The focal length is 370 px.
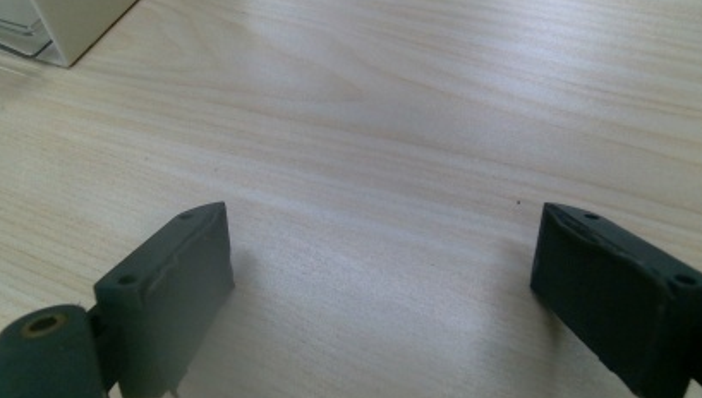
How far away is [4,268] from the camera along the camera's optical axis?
0.133 meters

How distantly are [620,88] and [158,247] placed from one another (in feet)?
0.642

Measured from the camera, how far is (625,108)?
0.163 metres

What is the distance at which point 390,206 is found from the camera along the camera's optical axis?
141 millimetres

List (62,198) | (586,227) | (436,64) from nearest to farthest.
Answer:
1. (586,227)
2. (62,198)
3. (436,64)

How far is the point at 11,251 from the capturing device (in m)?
0.136

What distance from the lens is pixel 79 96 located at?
6.77 inches

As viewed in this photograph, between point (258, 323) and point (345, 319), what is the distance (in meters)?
0.028

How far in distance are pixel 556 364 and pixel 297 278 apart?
86 mm

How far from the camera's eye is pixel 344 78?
0.174 metres

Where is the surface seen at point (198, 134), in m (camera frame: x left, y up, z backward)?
(0.066, 0.028, -0.160)

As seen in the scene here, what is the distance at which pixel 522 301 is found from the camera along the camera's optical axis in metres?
0.123

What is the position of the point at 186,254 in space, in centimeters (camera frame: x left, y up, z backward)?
(3.4, -1.2, -7.6)

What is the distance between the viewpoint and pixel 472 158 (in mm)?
151

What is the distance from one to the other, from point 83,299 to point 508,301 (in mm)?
145

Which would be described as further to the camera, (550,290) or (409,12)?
(409,12)

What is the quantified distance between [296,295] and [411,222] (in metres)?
0.049

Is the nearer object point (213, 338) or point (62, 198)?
point (213, 338)

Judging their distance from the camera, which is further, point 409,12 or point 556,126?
point 409,12

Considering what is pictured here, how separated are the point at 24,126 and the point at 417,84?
0.580ft

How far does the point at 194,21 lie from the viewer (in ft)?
0.649

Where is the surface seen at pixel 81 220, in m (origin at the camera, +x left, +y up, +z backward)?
(0.103, -0.008, -0.141)

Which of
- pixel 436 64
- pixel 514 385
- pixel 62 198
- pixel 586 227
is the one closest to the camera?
pixel 586 227
